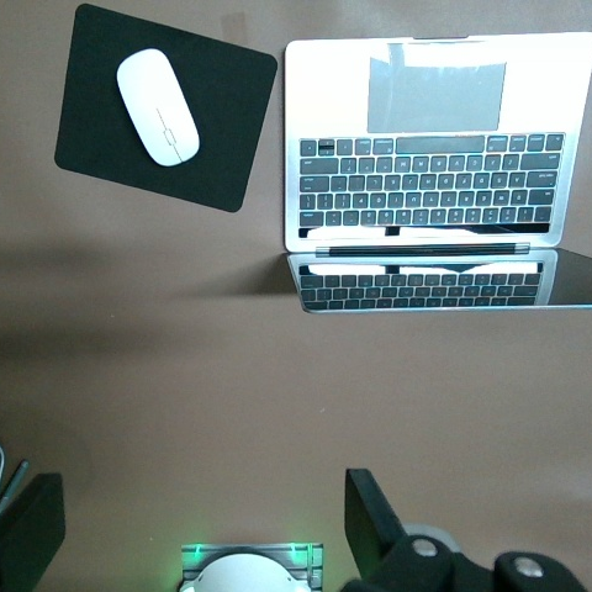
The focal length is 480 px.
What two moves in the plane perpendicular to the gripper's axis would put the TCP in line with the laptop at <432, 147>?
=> It's 21.2 centimeters right and 19.2 centimeters up.
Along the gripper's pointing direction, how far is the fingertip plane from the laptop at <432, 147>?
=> 34.7 centimeters forward.
